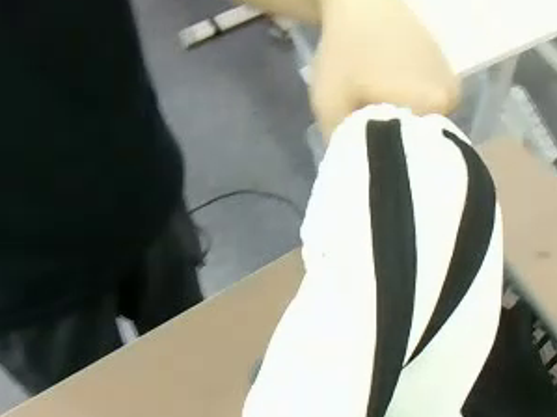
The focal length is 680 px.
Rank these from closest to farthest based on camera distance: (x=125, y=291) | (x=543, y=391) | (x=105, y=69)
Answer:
(x=543, y=391), (x=105, y=69), (x=125, y=291)

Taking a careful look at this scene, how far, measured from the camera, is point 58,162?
0.579 meters

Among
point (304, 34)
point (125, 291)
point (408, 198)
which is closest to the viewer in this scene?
point (408, 198)

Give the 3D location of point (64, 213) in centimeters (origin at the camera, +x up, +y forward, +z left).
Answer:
(-0.3, 62.2, 20.5)

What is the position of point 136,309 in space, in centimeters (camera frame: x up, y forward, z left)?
(-13.3, 87.2, 18.9)

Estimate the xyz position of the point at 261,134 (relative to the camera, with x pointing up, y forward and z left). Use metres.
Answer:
(0.205, 1.865, 0.048)

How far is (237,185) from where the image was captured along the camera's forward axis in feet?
5.846

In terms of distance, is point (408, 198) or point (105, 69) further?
point (105, 69)

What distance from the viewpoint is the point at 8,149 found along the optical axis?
21.12 inches

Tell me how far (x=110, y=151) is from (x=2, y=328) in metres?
0.263

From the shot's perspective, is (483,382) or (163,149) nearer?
(483,382)

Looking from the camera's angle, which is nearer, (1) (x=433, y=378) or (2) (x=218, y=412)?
(1) (x=433, y=378)

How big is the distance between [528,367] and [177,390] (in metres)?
0.317

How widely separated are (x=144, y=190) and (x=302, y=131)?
120.4 centimetres

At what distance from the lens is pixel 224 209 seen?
174.7 cm

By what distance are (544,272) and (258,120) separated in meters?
1.338

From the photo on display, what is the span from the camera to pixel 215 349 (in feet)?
2.029

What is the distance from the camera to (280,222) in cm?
172.0

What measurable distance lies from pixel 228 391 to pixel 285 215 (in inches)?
45.15

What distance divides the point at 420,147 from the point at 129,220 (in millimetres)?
603

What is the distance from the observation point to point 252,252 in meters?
1.681

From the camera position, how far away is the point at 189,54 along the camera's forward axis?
2045 mm

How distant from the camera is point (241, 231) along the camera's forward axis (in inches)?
67.36
